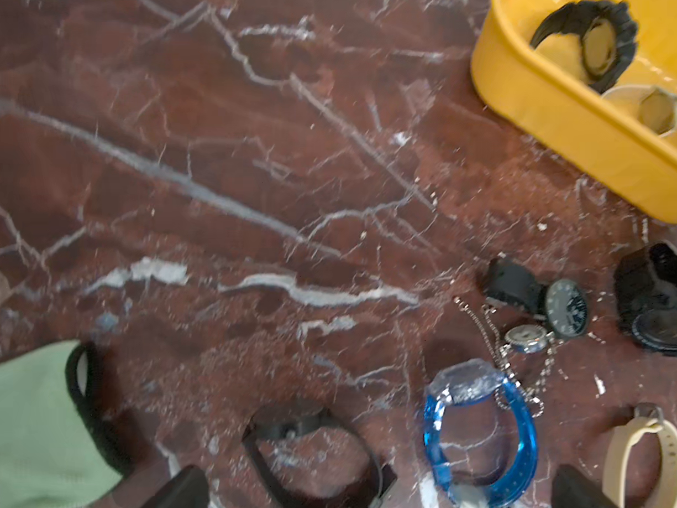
Which half of the picture (left or right) would you mask so that the cream watch at x=666, y=503 stays visible? -> left
Which direction should a lid resting on the translucent blue plastic watch at x=467, y=381 be shifted in the image to cover the chunky black watch at x=670, y=310 instead, left or right? -> right
With the gripper at the image centre, which of its sides is less likely to bump the chunky black watch at x=670, y=310, left or right? -> left
Which of the cream watch at x=666, y=503 or the chunky black watch at x=670, y=310 leaves more empty space between itself and the top of the image? -> the cream watch
